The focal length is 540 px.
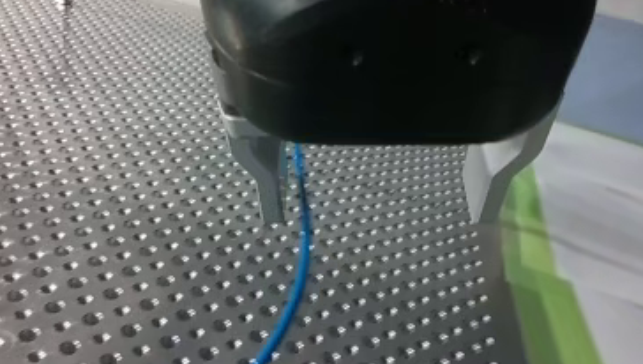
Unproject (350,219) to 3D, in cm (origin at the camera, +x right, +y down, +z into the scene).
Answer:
(2.2, 2.9, 40.2)

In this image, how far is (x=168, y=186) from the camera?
1.270 feet

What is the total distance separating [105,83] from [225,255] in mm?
260

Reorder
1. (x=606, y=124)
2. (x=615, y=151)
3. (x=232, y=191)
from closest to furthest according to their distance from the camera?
(x=232, y=191)
(x=615, y=151)
(x=606, y=124)

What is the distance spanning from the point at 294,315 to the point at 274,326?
0.52 inches

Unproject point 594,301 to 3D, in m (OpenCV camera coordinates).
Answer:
(0.198, 0.086, 0.383)

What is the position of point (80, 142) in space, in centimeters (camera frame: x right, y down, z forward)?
(-18.2, -3.0, 41.2)

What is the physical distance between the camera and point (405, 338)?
0.305m

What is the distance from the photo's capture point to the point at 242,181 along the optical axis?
414mm

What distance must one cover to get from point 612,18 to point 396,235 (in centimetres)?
100.4

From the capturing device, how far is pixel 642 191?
0.610m

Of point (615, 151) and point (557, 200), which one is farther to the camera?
point (615, 151)

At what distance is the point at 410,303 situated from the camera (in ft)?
1.080

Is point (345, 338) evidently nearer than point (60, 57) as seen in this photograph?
Yes

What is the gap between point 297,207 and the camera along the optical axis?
15.78 inches

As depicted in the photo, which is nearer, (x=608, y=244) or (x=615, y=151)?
(x=608, y=244)

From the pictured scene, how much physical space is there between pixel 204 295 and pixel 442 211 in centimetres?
22.4

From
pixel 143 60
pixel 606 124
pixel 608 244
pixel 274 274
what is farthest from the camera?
pixel 606 124

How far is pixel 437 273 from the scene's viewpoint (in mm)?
368

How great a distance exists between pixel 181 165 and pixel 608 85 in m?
0.816

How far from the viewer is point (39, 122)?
422 millimetres

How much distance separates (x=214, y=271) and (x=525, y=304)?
20.8 centimetres

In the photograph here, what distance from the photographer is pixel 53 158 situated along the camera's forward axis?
0.385 metres
